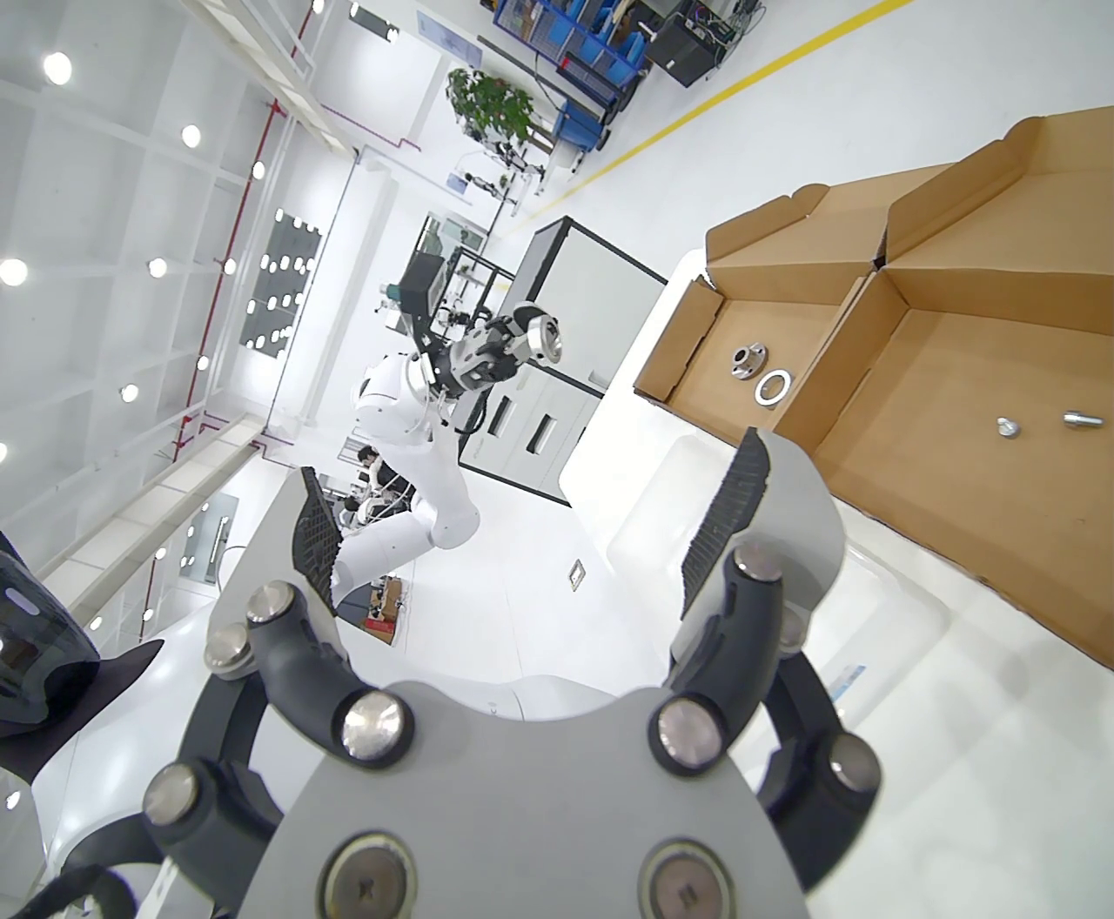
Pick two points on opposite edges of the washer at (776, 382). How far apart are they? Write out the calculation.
True size ~ 5.4 cm
Opposite edges: (757, 403), (788, 371)
Size in pixels = sqrt((788 - 757)**2 + (403 - 371)**2) = 45 px
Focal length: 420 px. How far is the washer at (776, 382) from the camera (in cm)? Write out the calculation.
Distance from the camera = focal length * true size / size in pixels = 420 * 5.4 / 45 = 50.4 cm
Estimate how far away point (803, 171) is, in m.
1.706
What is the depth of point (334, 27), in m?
4.595
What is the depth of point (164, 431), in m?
5.010
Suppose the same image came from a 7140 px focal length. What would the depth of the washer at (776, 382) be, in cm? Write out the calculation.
Distance from the camera = focal length * true size / size in pixels = 7140 * 5.4 / 45 = 856.8 cm
